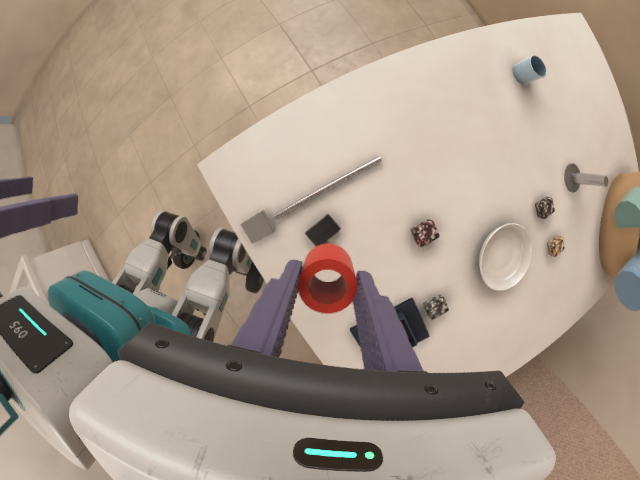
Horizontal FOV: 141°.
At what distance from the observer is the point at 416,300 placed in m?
0.414

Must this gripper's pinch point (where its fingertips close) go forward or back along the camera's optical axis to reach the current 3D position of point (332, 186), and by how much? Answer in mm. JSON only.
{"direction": "forward", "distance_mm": 164}

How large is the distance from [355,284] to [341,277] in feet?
0.134

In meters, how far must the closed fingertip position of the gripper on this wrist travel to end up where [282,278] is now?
0.054

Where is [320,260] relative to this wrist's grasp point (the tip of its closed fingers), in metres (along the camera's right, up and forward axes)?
(-0.006, 0.017, -0.022)

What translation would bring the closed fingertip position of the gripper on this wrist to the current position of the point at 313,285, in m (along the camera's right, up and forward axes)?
(-0.012, -0.006, 0.006)

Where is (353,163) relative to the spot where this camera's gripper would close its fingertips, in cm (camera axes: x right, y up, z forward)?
(4.3, 14.3, 16.2)

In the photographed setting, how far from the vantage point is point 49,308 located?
27.0 cm

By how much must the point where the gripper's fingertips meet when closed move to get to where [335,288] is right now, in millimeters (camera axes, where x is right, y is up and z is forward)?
(7, -9, 11)

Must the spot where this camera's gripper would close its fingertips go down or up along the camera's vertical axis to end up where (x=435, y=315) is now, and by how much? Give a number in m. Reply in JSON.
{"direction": "down", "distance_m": 0.095}

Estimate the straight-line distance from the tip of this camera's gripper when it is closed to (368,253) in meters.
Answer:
0.205

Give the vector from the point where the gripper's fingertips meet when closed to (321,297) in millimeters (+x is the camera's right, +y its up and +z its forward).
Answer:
(-5, -14, -4)

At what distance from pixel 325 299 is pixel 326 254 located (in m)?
0.036

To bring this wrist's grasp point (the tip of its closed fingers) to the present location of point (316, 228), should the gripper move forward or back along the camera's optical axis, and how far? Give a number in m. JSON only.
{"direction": "forward", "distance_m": 0.175}

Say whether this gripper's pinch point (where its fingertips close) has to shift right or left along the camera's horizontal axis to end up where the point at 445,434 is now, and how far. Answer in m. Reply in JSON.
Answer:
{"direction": "right", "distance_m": 0.025}

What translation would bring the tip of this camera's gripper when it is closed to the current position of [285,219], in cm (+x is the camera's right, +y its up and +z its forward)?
(-5.9, 6.3, 18.6)

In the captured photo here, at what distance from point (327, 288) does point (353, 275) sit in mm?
43

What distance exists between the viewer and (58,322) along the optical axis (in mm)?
259

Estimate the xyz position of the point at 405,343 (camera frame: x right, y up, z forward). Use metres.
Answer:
(0.039, -0.047, 0.108)

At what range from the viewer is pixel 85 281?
0.399 m
